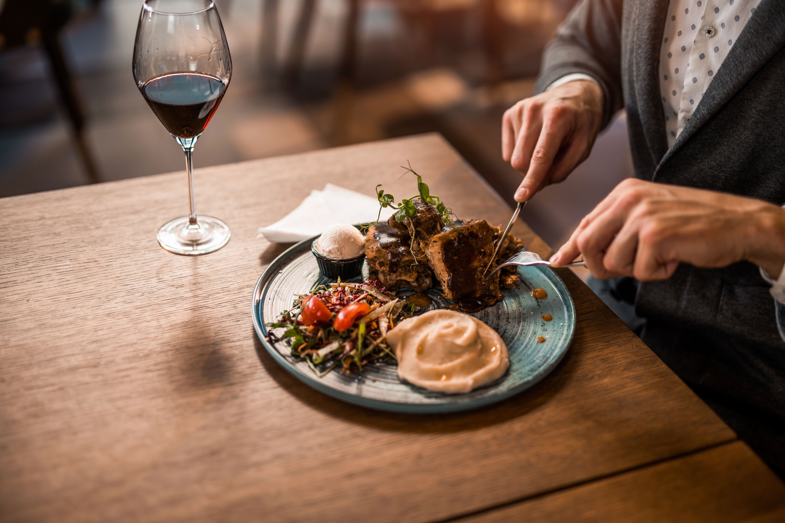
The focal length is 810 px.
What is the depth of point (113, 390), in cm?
62.1
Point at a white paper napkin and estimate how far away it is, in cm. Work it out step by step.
Location: (323, 215)
Edge pixels: (259, 232), (391, 208)
Size in the image = sqrt((391 - 259)^2 + (232 - 208)^2) = 134 px
Actual size: about 13.7 cm
Distance from the camera = focal length * actual size / size in the image = 810 * 13.7 / 134 = 82.8 cm
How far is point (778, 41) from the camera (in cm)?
72.7
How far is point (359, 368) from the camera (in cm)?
63.7
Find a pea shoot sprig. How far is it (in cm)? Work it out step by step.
Location: (410, 206)
Edge pixels: (376, 194), (450, 215)
Size in the image = sqrt((450 - 376)^2 + (215 - 194)^2) = 77 px
Actual size: about 7.1 cm
Distance from the camera = focal length * actual size / size in the image = 810 * 7.1 / 77 = 74.7 cm
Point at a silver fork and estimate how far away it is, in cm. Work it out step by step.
Location: (531, 261)
Edge pixels: (488, 273), (584, 261)
Size in the image = sqrt((584 - 488)^2 + (273 - 261)^2) = 97 px
Actual size: about 8.8 cm
Distance from the camera = focal length * actual size / size in the image = 810 * 8.8 / 97 = 73.5 cm
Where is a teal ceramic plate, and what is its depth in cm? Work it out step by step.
Location: (385, 376)
Edge pixels: (255, 327), (568, 346)
Size in the image = sqrt((568 - 255)^2 + (346 - 327)^2) = 314 px
Actual size: about 26.1 cm
Distance from the camera = focal length * actual size / size in the image = 810 * 26.1 / 314 = 67.3 cm
